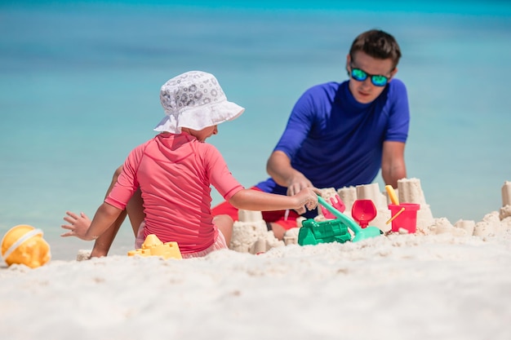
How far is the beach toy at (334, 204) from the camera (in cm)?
619.9
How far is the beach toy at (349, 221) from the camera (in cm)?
543.4
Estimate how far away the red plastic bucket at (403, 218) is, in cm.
582.4
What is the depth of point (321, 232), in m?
5.50
